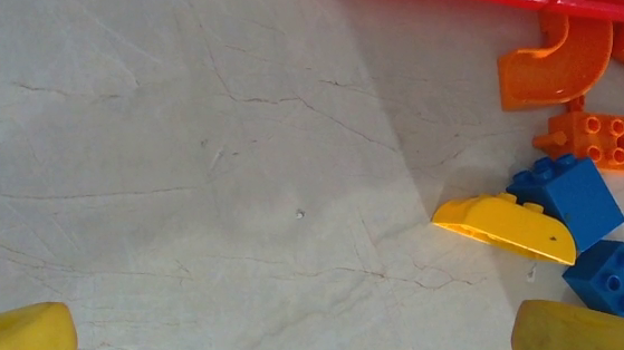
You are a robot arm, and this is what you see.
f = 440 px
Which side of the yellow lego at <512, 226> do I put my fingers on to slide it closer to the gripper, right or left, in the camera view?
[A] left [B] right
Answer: B
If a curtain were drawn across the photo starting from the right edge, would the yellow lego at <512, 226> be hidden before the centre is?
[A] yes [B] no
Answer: A
